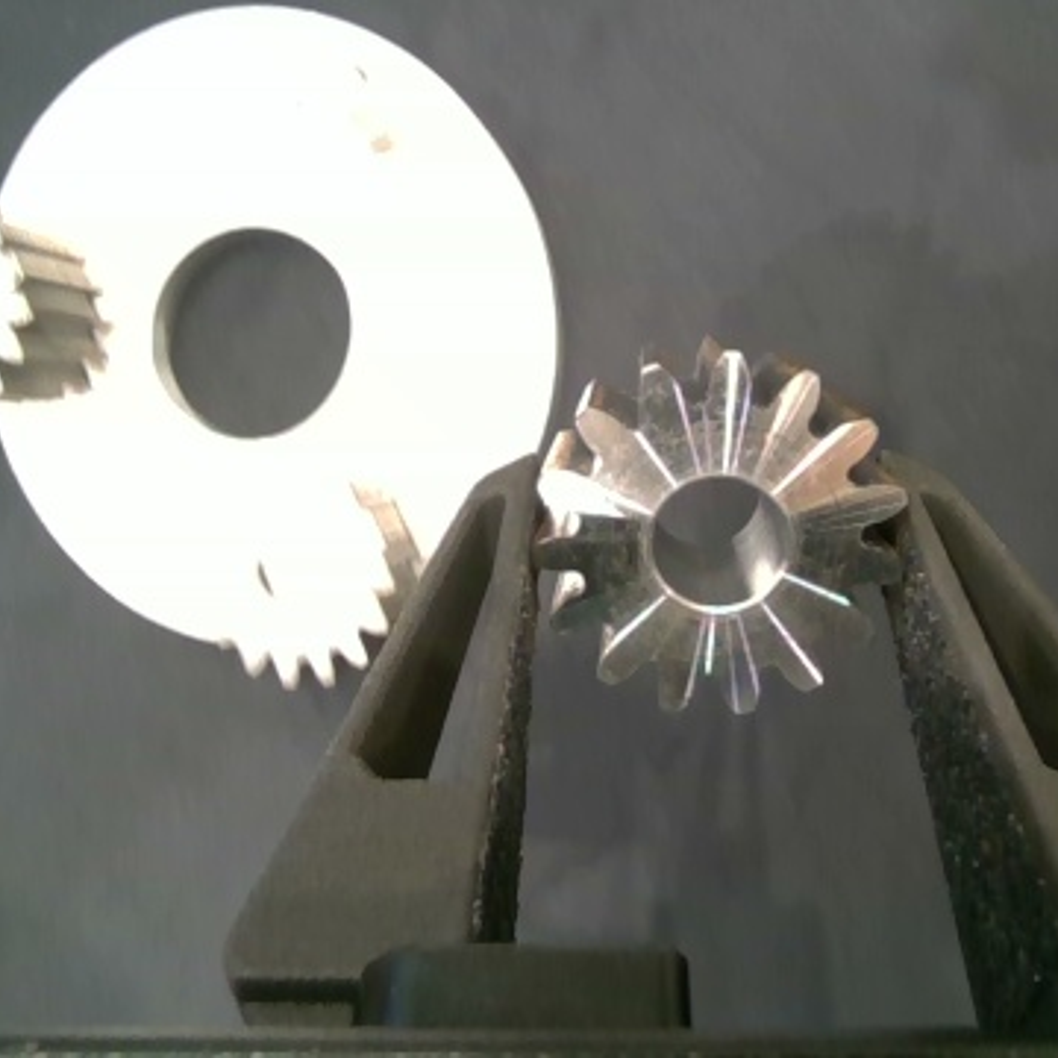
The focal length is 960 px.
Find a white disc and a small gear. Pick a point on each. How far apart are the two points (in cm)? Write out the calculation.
White disc: at (254, 119), depth ~ 20.8 cm
Small gear: at (709, 553), depth ~ 11.2 cm
Offset in the image plane ~ 12.9 cm
Depth offset = 20.8 - 11.2 = 9.6 cm
Total distance = sqrt(offset in the image plane**2 + depth offset**2) = sqrt(12.9**2 + 9.6**2) = 16.1 cm
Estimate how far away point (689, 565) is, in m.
0.110
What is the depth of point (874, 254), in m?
0.197
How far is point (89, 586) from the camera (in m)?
0.234
